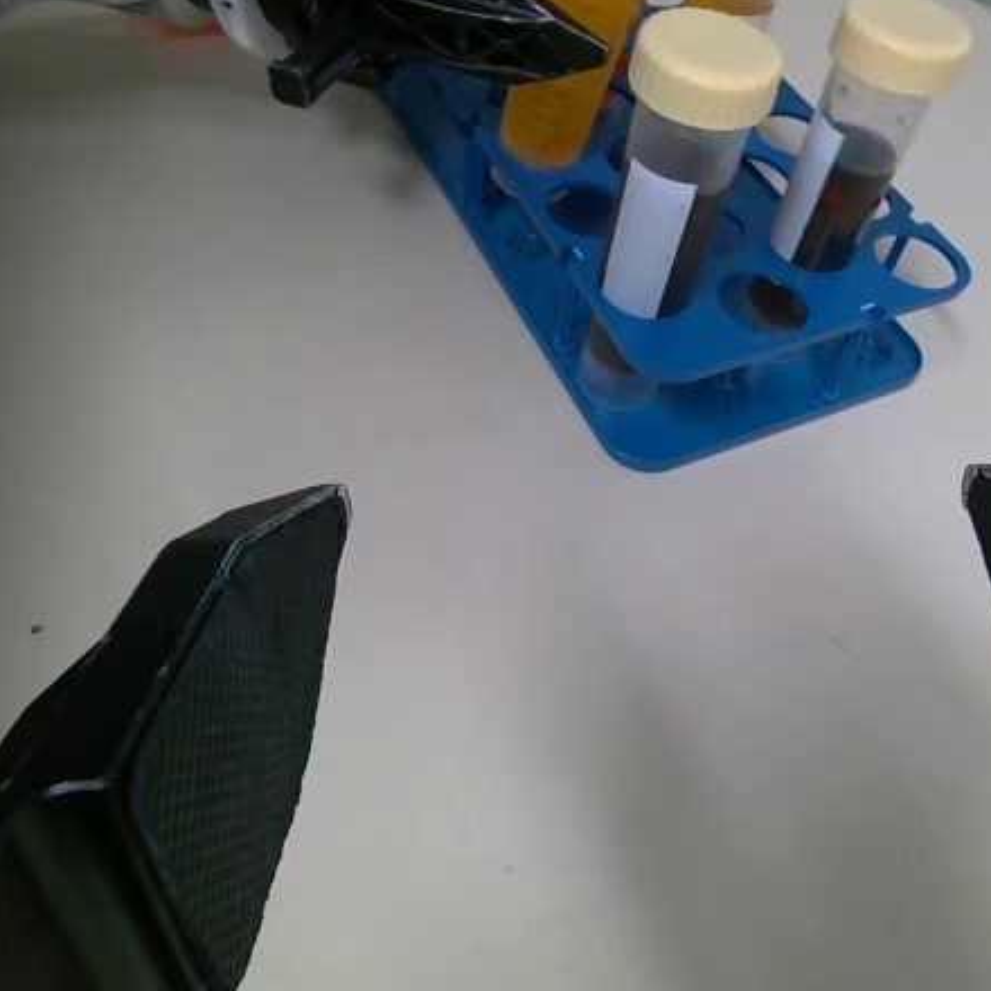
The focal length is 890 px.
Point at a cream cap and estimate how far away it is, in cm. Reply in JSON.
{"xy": [703, 66], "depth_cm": 19.4}
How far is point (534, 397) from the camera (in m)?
0.286
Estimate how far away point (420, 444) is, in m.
0.267
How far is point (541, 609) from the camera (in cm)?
23.9
